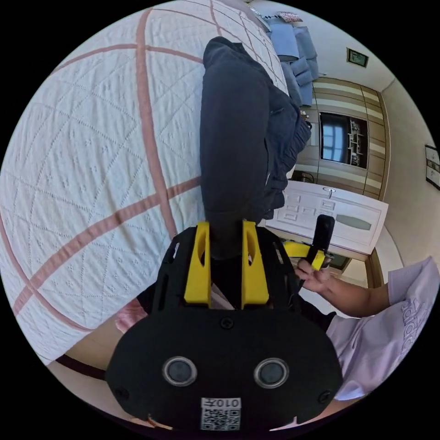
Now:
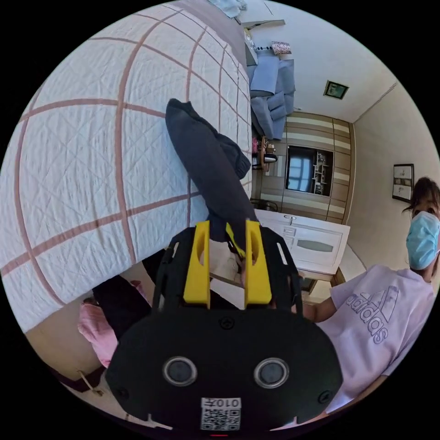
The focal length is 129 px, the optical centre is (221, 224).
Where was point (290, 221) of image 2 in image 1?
[329, 194]
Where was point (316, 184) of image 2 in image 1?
[352, 154]
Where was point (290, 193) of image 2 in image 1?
[326, 164]
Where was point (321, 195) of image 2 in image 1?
[358, 166]
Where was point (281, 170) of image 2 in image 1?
[314, 138]
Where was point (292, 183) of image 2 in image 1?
[326, 153]
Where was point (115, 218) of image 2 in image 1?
[148, 204]
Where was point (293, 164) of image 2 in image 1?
[326, 132]
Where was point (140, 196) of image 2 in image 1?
[185, 166]
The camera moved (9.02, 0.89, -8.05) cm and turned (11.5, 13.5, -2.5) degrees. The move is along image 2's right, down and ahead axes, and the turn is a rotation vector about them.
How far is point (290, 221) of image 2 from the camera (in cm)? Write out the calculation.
Match in image 1: (329, 194)
Lens distortion: too large to triangulate
Depth by eye ≈ 215.9 cm
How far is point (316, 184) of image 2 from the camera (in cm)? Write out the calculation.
Match in image 1: (352, 154)
Lens distortion: too large to triangulate
Depth by eye ≈ 297.0 cm
